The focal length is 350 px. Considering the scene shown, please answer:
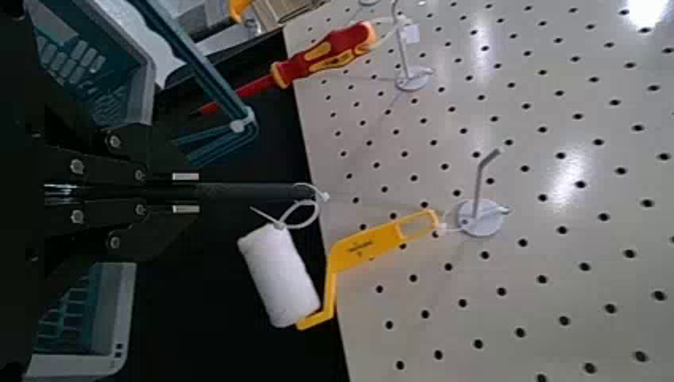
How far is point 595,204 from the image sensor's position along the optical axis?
9.90 inches

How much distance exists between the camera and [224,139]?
0.258m

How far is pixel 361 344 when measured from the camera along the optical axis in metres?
0.266

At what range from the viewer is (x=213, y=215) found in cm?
40.1

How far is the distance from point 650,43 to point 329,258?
1.080ft

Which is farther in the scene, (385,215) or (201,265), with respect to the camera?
(201,265)

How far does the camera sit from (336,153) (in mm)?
361

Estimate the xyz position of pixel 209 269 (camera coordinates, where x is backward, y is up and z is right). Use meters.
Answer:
(-0.368, -0.082, -0.139)

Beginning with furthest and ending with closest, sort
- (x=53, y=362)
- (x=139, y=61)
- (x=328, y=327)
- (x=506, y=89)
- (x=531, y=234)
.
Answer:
(x=139, y=61) > (x=506, y=89) > (x=328, y=327) > (x=531, y=234) > (x=53, y=362)

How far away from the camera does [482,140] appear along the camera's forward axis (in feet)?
1.009

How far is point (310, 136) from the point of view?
0.386 metres

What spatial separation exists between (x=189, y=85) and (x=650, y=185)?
1.886 feet

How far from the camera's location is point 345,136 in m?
0.368

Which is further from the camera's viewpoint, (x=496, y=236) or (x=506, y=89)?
(x=506, y=89)

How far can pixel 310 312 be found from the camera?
277 mm

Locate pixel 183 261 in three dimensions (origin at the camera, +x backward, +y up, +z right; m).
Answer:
(-0.386, -0.077, -0.174)

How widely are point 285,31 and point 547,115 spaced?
1.218ft

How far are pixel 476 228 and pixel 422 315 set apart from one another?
8.0 centimetres

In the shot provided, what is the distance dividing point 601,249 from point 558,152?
0.084 m

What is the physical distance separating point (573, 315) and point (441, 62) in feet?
0.872

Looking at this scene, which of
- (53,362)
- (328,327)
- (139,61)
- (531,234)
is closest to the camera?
(53,362)

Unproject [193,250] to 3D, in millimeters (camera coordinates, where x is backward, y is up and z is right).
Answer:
(-388, -65, -164)

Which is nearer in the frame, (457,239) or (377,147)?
(457,239)
